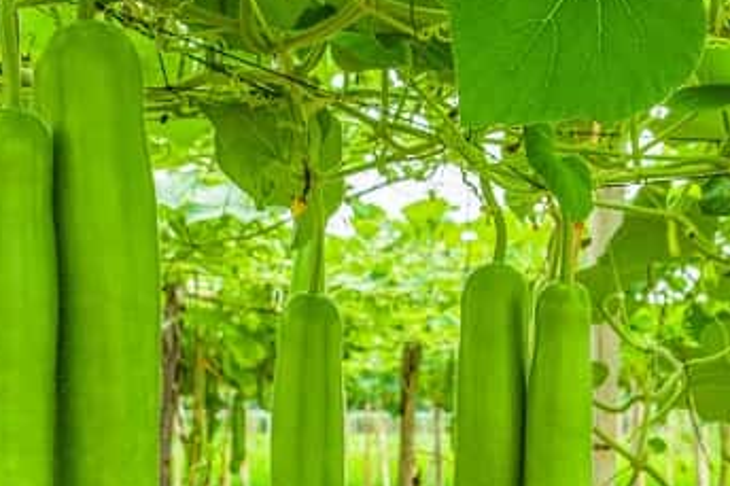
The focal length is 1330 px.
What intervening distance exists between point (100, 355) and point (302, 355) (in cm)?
30

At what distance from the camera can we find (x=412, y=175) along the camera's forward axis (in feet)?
5.19

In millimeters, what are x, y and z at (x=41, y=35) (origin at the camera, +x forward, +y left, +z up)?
(1489, 357, 229)

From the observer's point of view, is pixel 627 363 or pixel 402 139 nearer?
pixel 402 139

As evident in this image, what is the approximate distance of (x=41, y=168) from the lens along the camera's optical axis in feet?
2.19

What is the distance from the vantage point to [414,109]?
1.36 m

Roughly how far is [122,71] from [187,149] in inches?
62.4

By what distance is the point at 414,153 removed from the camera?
142 centimetres

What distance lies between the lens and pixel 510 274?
3.31ft

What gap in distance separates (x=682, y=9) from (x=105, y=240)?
37 cm

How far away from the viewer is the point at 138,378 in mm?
659

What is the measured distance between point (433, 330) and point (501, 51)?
14.6 ft

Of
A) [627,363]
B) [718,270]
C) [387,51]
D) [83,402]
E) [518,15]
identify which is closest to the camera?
[83,402]

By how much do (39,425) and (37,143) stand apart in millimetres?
146

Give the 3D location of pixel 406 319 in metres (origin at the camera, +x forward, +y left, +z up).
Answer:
(4.71, -0.15, -0.27)

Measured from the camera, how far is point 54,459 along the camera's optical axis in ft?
2.10

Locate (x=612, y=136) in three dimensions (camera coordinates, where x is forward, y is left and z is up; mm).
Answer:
(1412, -263, 113)

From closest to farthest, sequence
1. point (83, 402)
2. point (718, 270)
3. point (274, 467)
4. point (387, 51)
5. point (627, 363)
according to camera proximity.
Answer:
point (83, 402)
point (274, 467)
point (387, 51)
point (718, 270)
point (627, 363)

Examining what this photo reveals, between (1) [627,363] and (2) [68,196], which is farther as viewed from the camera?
(1) [627,363]

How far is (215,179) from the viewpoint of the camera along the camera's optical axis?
116 inches

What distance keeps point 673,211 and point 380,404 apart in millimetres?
12347

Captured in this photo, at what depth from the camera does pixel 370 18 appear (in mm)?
1128

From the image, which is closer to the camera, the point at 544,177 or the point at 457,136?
the point at 544,177
